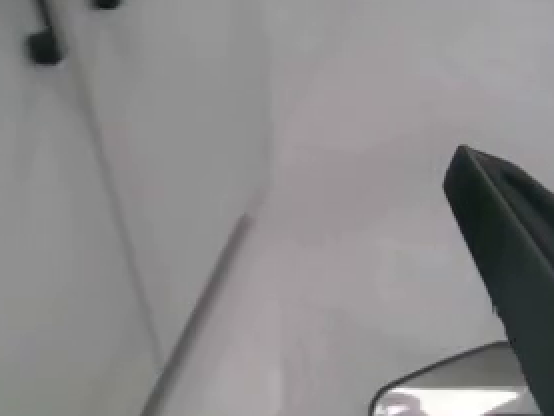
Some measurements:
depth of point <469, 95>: 48.5 in
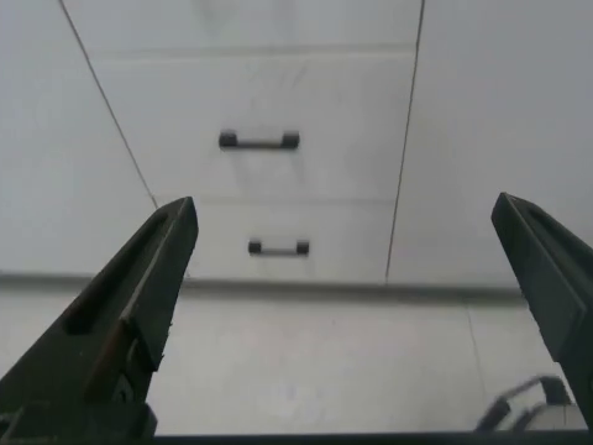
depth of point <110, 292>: 3.6 in
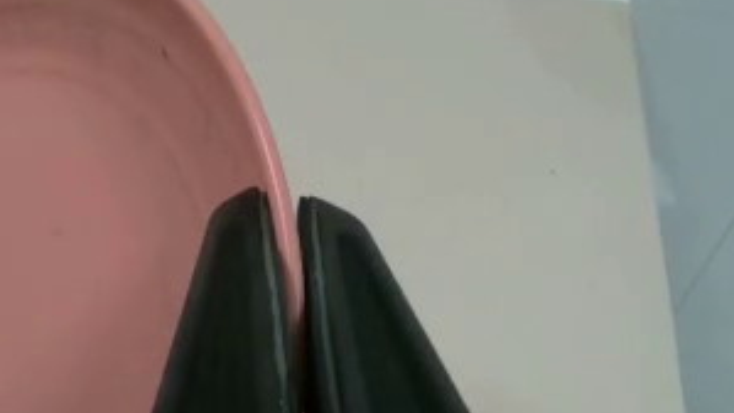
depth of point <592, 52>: 25.4 in
